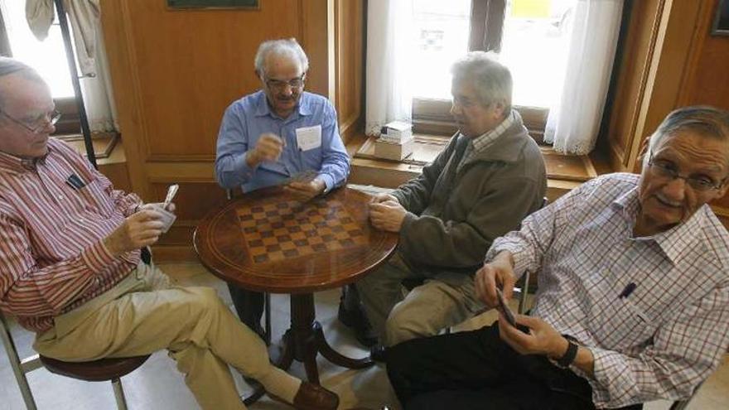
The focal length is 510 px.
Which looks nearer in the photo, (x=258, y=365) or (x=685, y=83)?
(x=258, y=365)

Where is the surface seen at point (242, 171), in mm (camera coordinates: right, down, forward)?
(-475, -132, 1997)

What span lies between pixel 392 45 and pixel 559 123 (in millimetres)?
998

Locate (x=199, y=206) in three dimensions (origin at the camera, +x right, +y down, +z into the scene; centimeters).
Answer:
(-92, 1, 285)

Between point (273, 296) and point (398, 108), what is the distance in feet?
4.18

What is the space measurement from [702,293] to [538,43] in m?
1.88

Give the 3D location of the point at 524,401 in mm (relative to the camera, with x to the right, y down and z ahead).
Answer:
(423, 518, 1354)

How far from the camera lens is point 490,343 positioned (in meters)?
1.53

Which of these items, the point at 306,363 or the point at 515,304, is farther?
the point at 515,304

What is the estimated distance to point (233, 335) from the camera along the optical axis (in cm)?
163

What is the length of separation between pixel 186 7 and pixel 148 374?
166 cm

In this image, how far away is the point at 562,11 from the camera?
104 inches

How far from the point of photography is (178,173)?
9.02ft

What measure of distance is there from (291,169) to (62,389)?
4.20ft

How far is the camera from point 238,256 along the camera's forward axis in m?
1.62

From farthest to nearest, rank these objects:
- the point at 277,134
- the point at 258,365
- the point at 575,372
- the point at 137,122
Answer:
the point at 137,122
the point at 277,134
the point at 258,365
the point at 575,372

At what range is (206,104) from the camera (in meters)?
2.60

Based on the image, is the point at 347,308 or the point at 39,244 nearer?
the point at 39,244

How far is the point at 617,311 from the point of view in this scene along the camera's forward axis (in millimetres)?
1339

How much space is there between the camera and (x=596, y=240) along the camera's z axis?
145 cm

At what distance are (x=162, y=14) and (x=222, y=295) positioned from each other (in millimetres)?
1410

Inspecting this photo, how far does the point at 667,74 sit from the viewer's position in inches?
85.1

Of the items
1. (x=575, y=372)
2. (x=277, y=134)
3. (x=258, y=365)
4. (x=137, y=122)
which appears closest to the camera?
(x=575, y=372)
